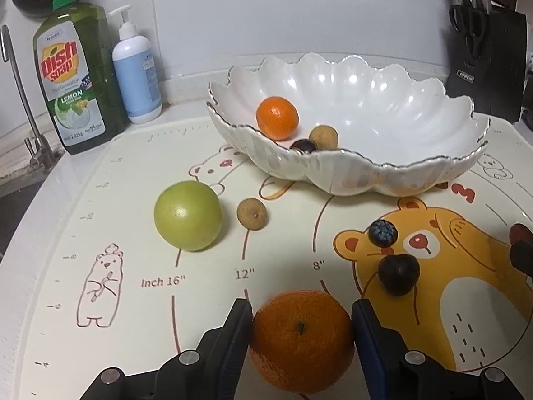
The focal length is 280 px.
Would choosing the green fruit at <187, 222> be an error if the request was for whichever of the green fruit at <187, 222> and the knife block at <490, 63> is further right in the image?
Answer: yes
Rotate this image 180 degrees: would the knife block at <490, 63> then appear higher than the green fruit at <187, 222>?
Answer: no
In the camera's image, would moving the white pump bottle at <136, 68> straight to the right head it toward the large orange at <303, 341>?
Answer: yes
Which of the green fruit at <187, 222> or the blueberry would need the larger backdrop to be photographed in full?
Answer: the green fruit
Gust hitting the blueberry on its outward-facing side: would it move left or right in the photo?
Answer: left
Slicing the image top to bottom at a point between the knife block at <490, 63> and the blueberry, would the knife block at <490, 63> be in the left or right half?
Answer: right
